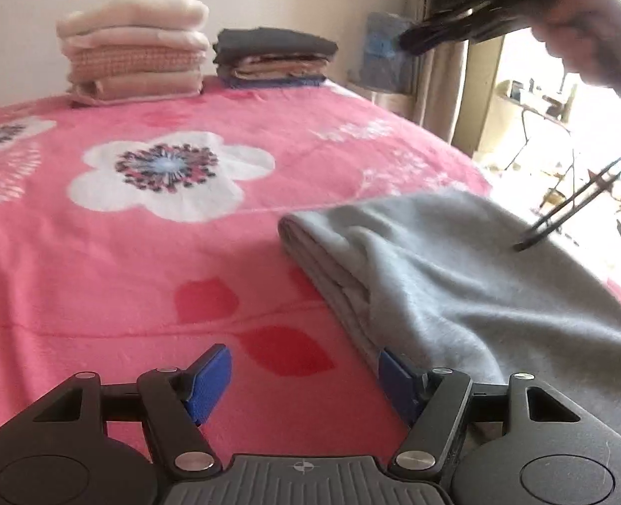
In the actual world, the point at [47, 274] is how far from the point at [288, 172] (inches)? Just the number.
11.2

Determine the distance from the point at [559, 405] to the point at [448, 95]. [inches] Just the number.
72.2

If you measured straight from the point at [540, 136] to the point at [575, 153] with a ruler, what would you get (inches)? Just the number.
10.0

